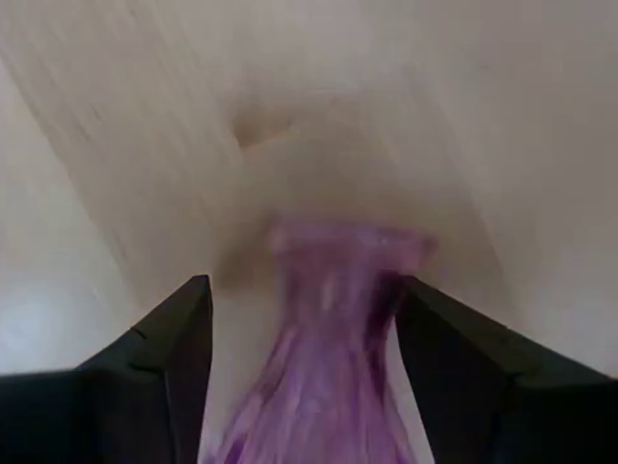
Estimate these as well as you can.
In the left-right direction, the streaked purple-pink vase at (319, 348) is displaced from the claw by 0.3 cm right.
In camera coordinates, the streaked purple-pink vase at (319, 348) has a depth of 11.9 cm.
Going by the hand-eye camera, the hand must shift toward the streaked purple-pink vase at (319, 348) down.
